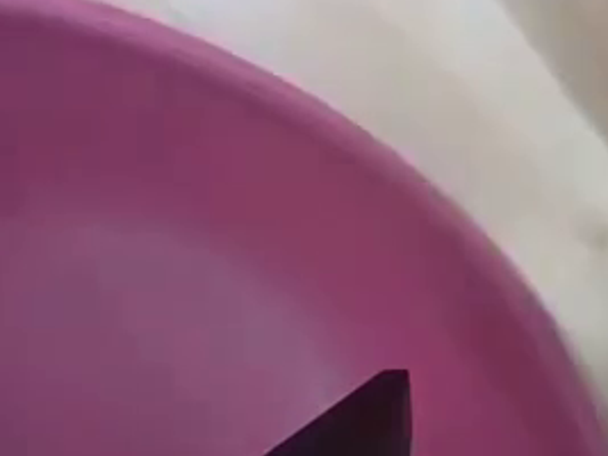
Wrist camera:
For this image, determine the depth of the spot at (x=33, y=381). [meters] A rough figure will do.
about 0.16 m
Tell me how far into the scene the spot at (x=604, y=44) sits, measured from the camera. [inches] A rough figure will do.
about 6 in
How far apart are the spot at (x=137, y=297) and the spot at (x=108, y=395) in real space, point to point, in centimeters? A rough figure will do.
about 2 cm
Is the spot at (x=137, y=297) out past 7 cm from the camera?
yes
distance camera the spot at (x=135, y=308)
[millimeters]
about 153 mm
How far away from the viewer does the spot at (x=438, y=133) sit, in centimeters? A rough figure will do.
about 15 cm
